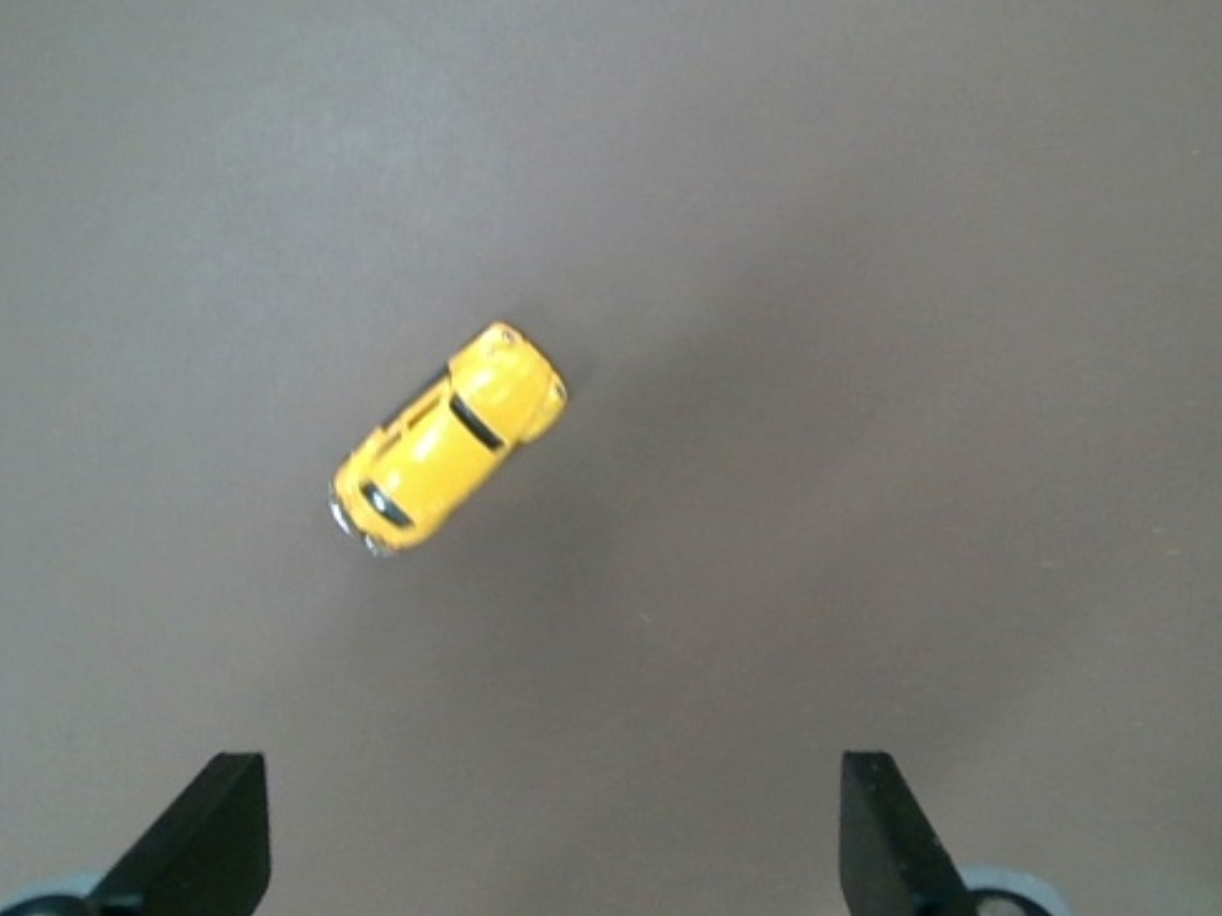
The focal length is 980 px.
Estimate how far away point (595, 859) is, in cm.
46.7
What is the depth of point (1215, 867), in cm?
52.1
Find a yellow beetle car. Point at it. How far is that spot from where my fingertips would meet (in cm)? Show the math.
Where the fingertips would meet: at (556, 770), depth ≈ 16.4 cm
Yellow beetle car: at (495, 397), depth ≈ 40.1 cm
Ahead = object depth - fingertip depth = 40.1 - 16.4 = 23.7 cm
Right of the fingertips ≈ -4.0 cm
Down from the fingertips ≈ -6.4 cm
Straight-line distance = √(ahead² + right² + down²) = √(23.7² + (-4.0)² + (-6.4)²) = 24.9 cm
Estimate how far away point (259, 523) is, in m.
0.419
